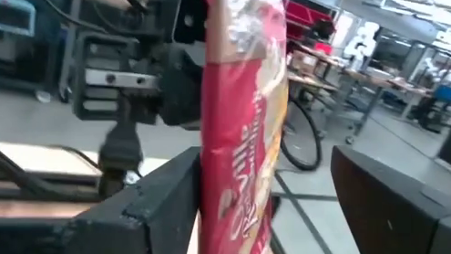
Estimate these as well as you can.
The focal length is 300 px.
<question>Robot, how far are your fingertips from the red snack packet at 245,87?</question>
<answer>From the end effector fingertips to the red snack packet at 245,87 it is 3.0 centimetres.</answer>
